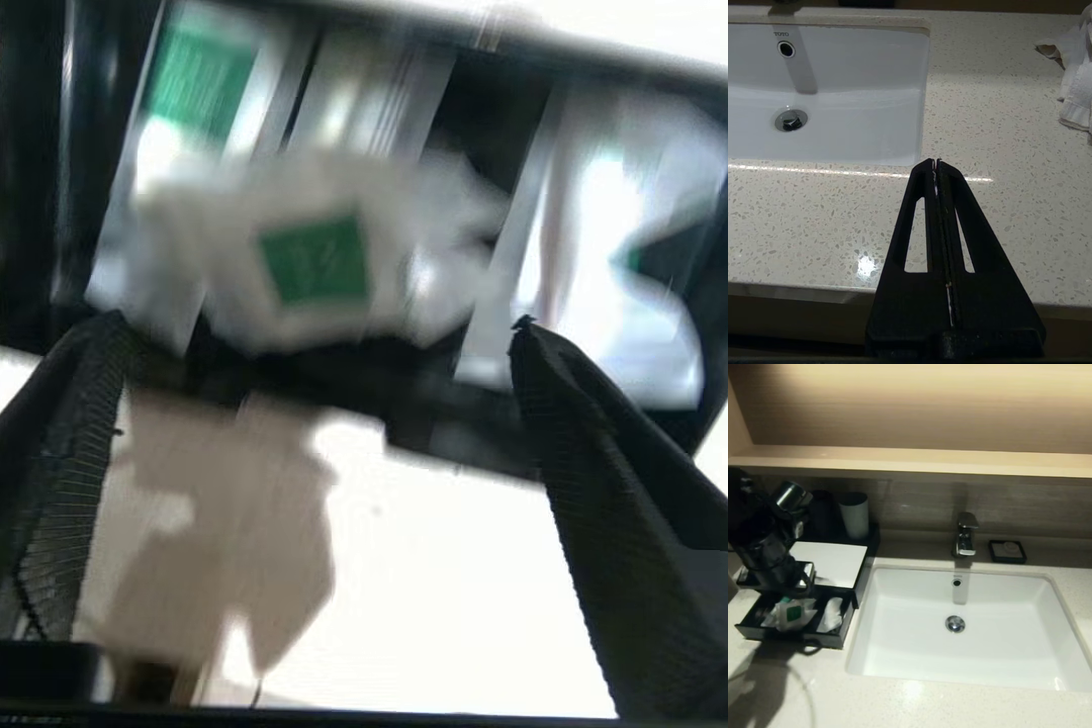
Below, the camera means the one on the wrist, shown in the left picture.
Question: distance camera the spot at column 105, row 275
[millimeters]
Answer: 210 millimeters

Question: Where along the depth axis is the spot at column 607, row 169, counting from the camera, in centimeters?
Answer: 18.9 centimeters

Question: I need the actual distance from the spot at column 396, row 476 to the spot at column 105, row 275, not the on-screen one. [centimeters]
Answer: 13.4 centimeters

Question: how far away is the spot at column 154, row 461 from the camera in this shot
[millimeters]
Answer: 265 millimeters

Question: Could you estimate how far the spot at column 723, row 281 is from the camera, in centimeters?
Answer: 19.0 centimeters

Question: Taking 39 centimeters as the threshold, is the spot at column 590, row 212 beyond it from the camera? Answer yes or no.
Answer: no

